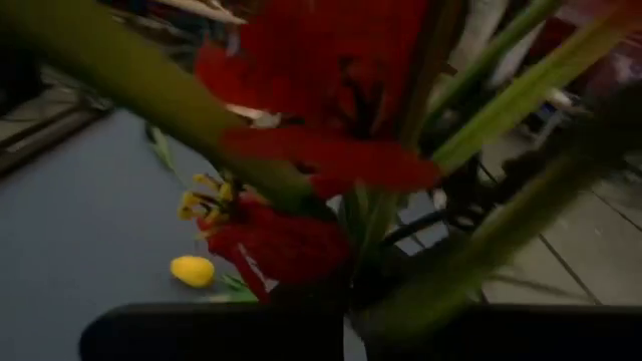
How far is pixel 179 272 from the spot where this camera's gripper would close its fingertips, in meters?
0.33

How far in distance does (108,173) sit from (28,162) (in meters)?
0.11

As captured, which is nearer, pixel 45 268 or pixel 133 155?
pixel 45 268

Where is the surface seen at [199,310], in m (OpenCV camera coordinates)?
(-0.014, 0.014, 0.035)

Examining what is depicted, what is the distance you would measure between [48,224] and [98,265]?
0.317 feet

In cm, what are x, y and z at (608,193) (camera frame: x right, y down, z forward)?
(367.3, 12.0, 413.7)

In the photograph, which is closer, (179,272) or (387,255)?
(387,255)

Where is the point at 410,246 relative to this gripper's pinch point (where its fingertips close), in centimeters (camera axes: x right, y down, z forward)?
(14.9, 9.4, 48.0)

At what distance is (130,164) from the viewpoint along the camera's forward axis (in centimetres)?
54.7

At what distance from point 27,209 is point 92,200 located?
69 mm

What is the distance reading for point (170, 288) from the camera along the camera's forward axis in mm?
378

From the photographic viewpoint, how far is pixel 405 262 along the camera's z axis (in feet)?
0.25

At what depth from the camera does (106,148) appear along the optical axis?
22.22 inches

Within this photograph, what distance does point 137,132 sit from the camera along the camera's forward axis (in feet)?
2.08

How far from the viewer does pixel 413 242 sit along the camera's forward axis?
60.1 centimetres

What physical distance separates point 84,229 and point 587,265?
3.27m

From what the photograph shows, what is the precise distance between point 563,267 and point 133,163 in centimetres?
292.3

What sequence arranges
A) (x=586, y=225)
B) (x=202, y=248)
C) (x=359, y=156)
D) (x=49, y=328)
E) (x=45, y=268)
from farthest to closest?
(x=586, y=225)
(x=202, y=248)
(x=45, y=268)
(x=49, y=328)
(x=359, y=156)

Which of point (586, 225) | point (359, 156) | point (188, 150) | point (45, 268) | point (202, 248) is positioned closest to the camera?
point (359, 156)

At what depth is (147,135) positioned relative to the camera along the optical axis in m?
0.64

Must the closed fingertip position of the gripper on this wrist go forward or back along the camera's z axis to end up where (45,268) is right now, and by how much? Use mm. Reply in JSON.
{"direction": "forward", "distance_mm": 245}

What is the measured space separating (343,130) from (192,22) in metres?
3.86

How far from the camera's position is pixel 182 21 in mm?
3411

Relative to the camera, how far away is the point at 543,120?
507.6 centimetres

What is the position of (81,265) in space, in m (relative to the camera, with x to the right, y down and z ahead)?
(-0.278, 0.094, 0.370)

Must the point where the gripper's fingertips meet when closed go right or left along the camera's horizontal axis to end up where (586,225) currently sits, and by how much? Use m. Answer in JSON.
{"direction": "right", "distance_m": 2.613}

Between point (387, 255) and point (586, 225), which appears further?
point (586, 225)
